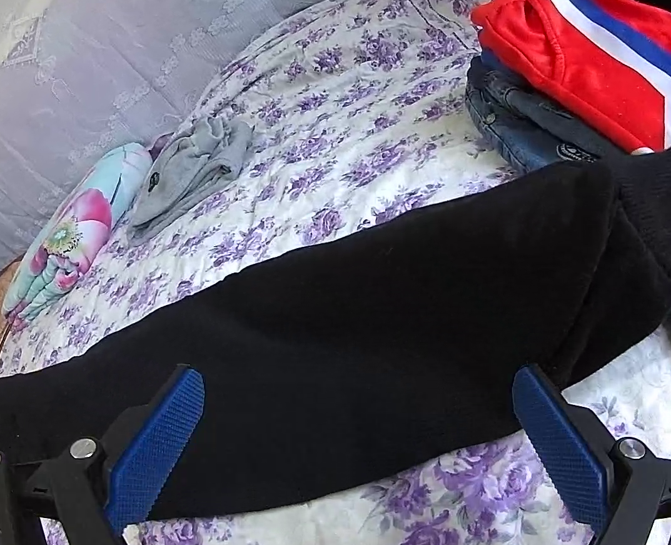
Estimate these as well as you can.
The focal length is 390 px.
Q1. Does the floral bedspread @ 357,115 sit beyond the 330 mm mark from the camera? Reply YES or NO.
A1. YES.

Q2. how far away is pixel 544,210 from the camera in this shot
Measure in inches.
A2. About 4.2 in.

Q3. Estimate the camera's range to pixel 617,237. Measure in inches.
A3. Roughly 3.5 in.

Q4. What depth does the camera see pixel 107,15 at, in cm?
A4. Its depth is about 66.3 cm.

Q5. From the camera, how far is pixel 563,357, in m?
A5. Maybe 0.111 m.

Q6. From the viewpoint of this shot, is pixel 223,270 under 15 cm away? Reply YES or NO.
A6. NO.

